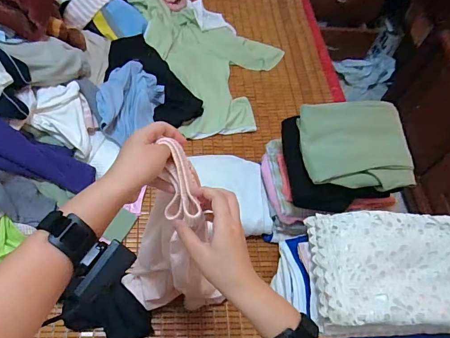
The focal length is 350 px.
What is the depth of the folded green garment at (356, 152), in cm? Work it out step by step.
Opposite edges: (299, 147), (409, 148)
Real span: about 23.2 cm
Span in the image = sqrt((409 - 299)^2 + (148 - 147)^2) = 110 px
Distance from the camera = focal length * real span / span in the image = 350 * 23.2 / 110 = 73.8 cm
